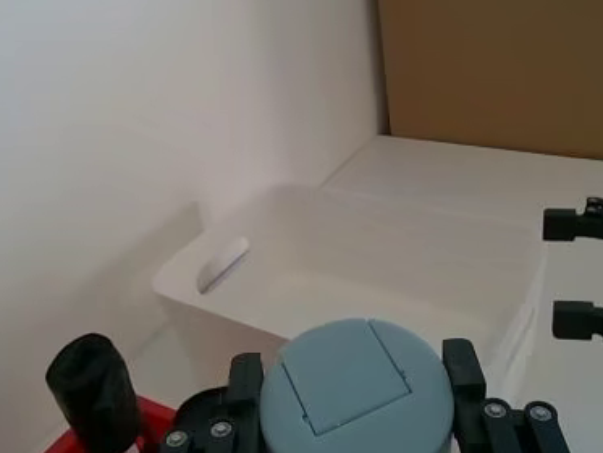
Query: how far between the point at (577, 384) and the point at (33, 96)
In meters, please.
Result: 0.508
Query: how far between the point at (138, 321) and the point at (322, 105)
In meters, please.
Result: 0.381
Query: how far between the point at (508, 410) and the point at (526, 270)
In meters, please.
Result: 0.406
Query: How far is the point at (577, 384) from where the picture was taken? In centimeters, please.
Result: 54.3
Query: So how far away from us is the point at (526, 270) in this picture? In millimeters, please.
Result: 544
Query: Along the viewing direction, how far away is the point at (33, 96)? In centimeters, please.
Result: 50.8
